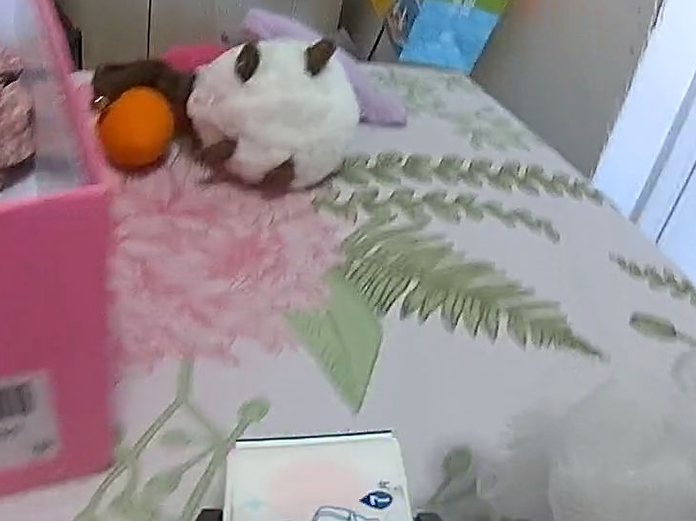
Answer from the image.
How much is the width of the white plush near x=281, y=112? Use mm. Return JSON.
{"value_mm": 85}
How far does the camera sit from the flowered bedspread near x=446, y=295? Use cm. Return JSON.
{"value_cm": 32.7}
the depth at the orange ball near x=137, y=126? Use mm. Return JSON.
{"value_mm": 334}
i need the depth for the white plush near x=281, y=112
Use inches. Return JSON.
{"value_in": 12.7}
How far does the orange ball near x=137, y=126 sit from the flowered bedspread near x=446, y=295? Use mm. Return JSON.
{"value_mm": 171}
